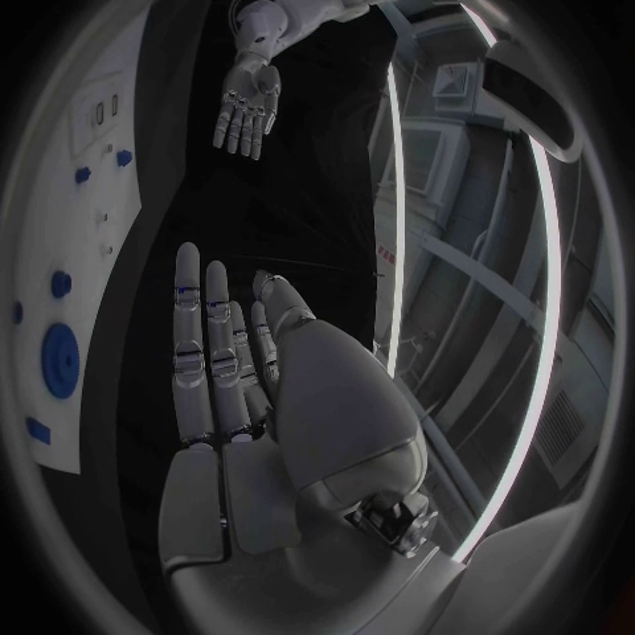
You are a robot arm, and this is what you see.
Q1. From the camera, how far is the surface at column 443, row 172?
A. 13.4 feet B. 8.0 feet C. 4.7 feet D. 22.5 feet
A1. C. 4.7 feet

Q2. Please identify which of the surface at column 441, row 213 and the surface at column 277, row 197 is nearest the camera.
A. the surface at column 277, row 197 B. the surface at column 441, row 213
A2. A. the surface at column 277, row 197

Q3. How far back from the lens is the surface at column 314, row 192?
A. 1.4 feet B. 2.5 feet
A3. B. 2.5 feet

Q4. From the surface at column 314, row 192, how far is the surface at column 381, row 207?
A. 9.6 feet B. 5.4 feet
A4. B. 5.4 feet

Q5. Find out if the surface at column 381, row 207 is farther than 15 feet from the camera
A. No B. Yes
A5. A. No

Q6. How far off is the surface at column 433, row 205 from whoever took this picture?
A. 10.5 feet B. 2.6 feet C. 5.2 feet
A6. C. 5.2 feet

